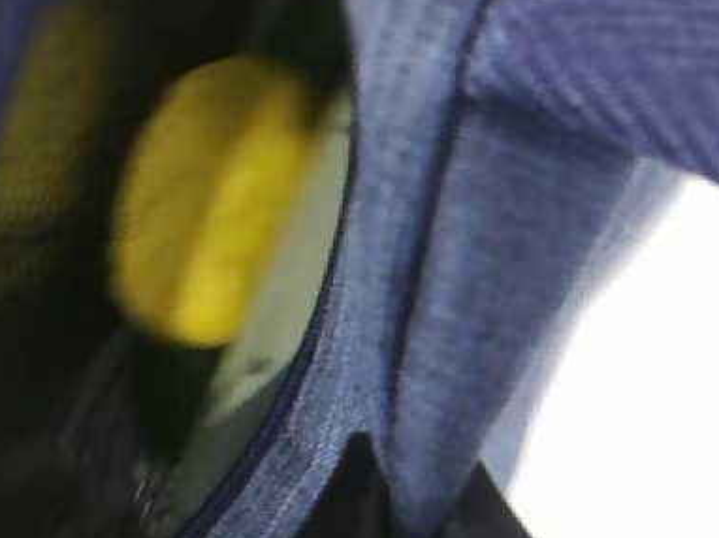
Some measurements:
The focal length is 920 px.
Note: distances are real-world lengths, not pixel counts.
Measured point to point, the spot at (469,501) and the spot at (625,377) are 6 inches apart.
The camera depth at the spot at (678,390) is 9 inches.
Relative to the camera, the spot at (644,525) sits at a depth of 10 inches.
The depth of the spot at (661,411) is 9 inches.
